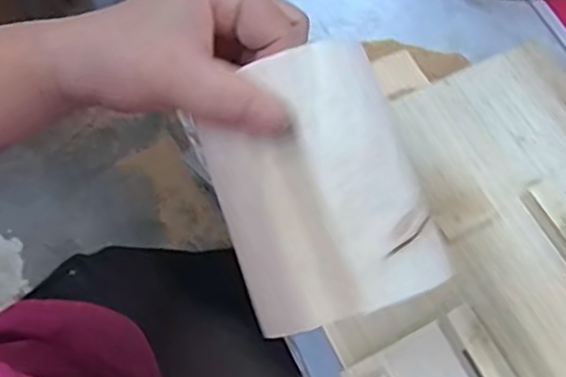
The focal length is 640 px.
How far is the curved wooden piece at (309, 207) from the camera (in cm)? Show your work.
Edges: (275, 55), (362, 315)
Physical size ≈ 10.6 cm
Apparent size = √((362 − 275)² + (315 − 55)²) = 274 px
Distance = focal length × physical size ÷ apparent size = 640 × 10.6 ÷ 274 = 24.8 cm
